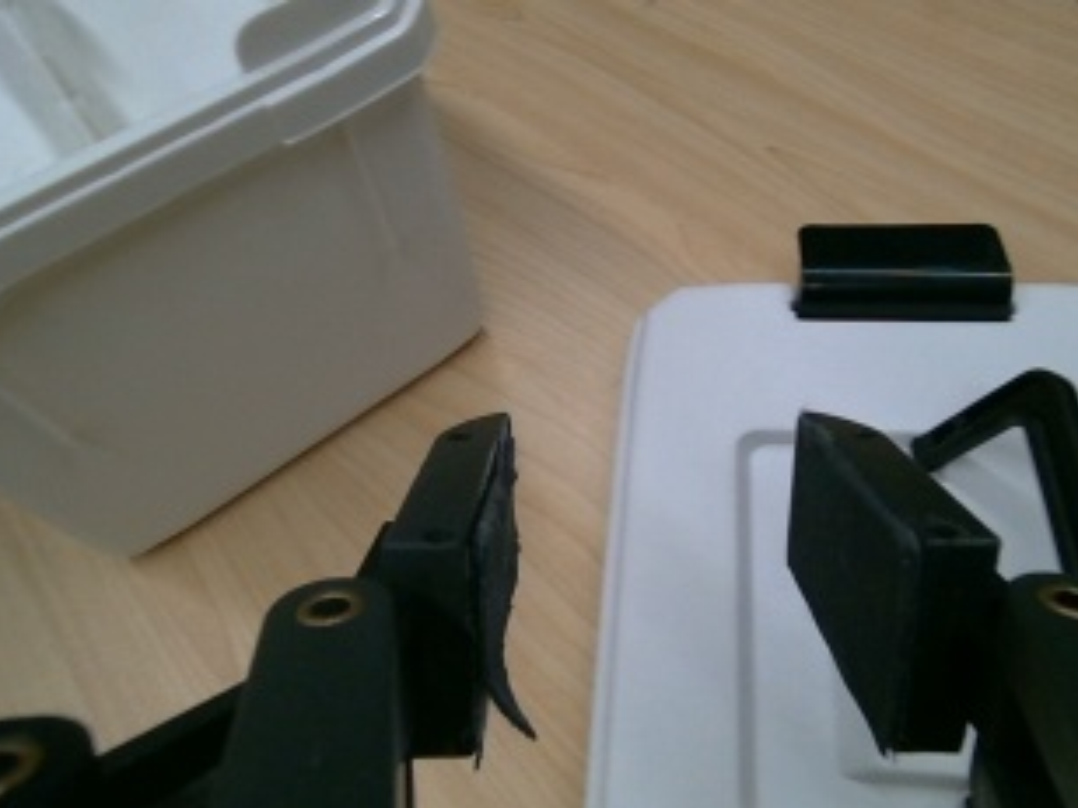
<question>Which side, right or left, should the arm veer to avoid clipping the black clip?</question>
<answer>Left.</answer>
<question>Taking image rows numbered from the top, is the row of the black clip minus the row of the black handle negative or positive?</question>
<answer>Negative.</answer>
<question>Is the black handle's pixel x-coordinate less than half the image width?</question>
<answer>No.</answer>
